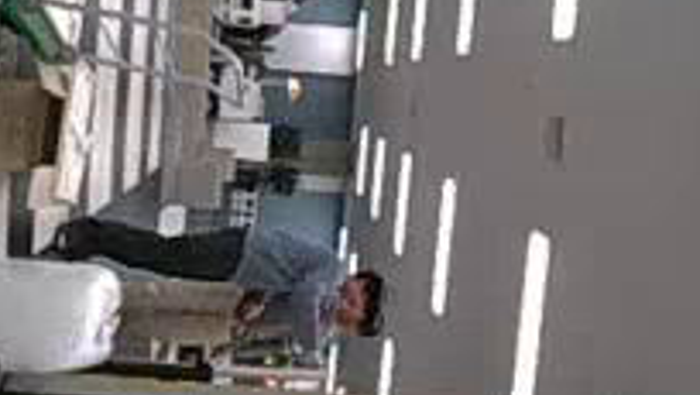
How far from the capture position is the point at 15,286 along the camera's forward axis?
2479 millimetres

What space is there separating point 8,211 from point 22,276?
1.731ft

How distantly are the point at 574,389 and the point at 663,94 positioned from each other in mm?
1639

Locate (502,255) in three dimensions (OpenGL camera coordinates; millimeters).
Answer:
(1070, -406, -5484)

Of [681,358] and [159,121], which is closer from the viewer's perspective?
[681,358]

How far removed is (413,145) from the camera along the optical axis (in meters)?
9.054

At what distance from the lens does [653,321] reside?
3.334 m

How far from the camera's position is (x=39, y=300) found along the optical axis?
8.087 ft

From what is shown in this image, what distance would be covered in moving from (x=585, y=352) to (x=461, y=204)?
9.175ft

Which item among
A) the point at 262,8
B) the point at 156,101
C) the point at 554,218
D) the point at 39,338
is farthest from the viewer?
the point at 262,8

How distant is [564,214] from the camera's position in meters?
4.395

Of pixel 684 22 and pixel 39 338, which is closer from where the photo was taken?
pixel 39 338

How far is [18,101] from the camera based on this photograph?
263.5cm

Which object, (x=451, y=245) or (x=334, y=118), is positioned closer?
(x=451, y=245)

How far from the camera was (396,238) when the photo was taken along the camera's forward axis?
9570 mm

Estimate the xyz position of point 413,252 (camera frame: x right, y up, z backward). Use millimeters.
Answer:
(687, -604, -8556)

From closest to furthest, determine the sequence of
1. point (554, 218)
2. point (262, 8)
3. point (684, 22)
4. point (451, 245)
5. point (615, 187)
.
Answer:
point (684, 22) < point (615, 187) < point (554, 218) < point (451, 245) < point (262, 8)

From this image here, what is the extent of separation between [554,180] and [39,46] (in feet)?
10.223

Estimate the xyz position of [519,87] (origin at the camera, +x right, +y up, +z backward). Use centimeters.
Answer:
(118.1, 78.2, -533.6)

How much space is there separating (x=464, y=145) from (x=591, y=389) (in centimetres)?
319.0

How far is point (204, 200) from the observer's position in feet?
22.556

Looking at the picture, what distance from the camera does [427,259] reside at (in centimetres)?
790.7

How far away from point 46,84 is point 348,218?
33.917 ft
